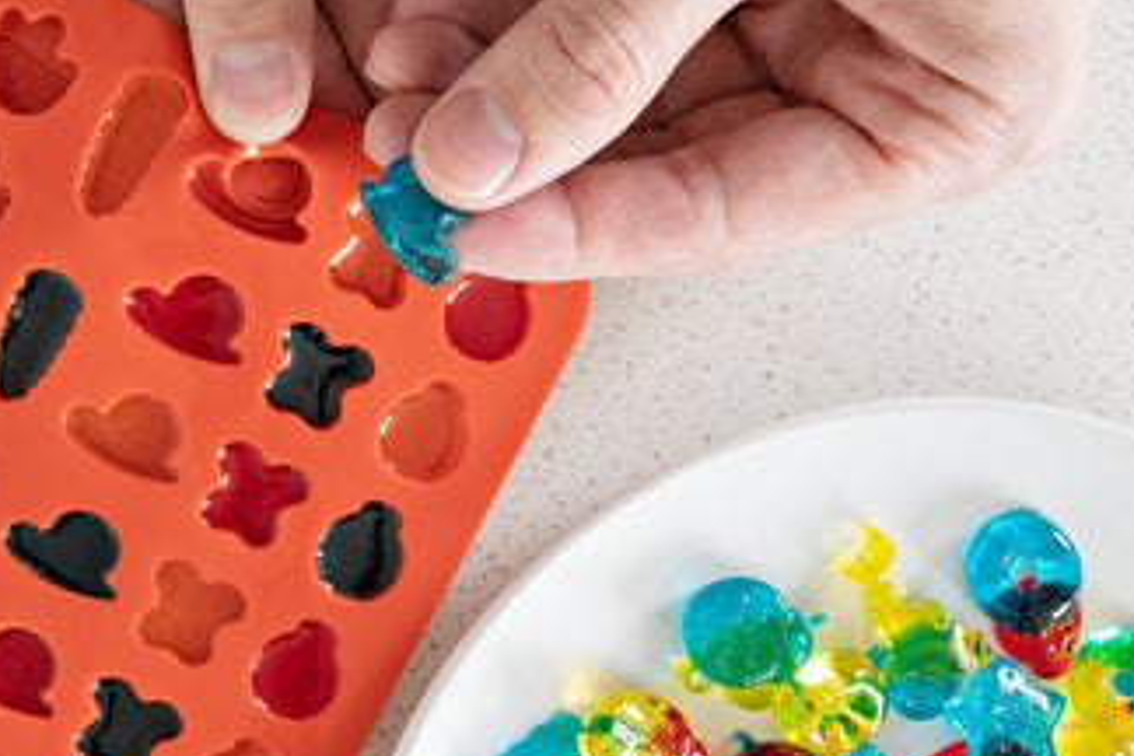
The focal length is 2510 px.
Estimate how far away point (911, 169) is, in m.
0.408
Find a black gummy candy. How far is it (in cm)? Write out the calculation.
Position in the image: (33, 330)
Edge pixels: (1, 397), (61, 274)
Apparent size = sqrt((61 - 1)^2 + (397 - 274)^2) = 137 px
True size: about 2.2 cm
Depth = focal length * true size / apparent size = 2510 * 2.2 / 137 = 40.3 cm
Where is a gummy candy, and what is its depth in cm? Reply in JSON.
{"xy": [1132, 680], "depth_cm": 42.4}
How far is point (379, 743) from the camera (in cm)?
42.6
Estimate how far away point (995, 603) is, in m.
0.425
